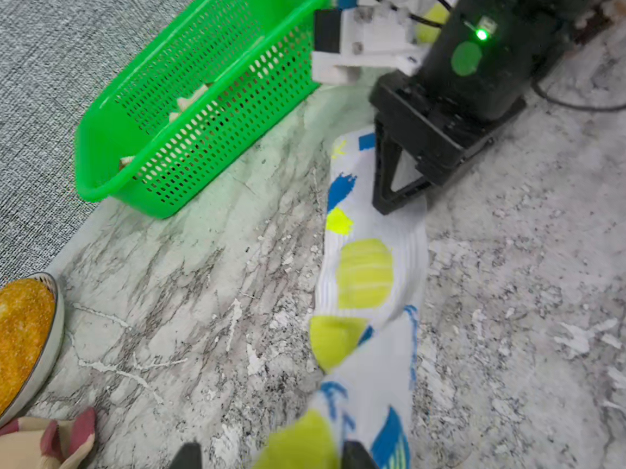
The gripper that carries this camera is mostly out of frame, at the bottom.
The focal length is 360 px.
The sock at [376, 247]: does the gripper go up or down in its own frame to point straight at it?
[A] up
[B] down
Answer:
B
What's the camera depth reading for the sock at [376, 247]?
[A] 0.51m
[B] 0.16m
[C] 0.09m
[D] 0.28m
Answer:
D
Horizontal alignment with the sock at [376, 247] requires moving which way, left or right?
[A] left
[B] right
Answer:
B
